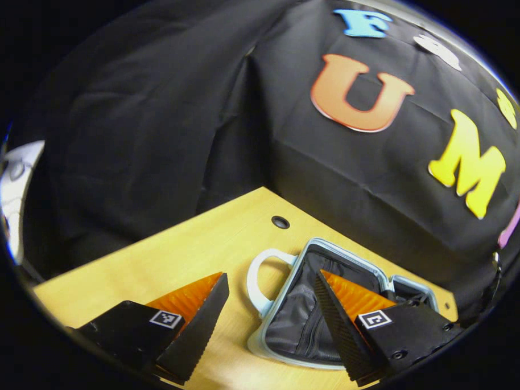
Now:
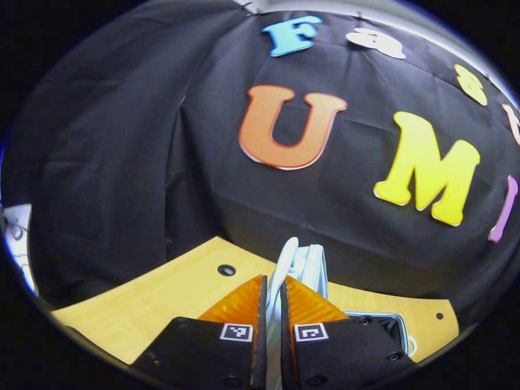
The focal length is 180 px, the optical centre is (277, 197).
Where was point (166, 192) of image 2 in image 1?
[215, 135]
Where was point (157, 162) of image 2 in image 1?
[214, 101]
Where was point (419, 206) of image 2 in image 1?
[458, 192]
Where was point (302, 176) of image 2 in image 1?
[369, 140]
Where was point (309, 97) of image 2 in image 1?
[382, 76]
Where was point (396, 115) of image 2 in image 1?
[453, 111]
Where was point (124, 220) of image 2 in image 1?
[159, 159]
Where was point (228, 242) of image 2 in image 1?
[275, 194]
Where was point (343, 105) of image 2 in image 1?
[411, 90]
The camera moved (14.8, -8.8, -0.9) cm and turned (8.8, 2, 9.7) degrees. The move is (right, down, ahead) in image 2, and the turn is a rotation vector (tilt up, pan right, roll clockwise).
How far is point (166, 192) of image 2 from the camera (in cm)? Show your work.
In image 1: (215, 135)
Lens distortion: too large to triangulate
Depth ≈ 56.2 cm
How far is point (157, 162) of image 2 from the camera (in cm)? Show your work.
In image 1: (214, 101)
Lens distortion: too large to triangulate
Depth ≈ 49.9 cm
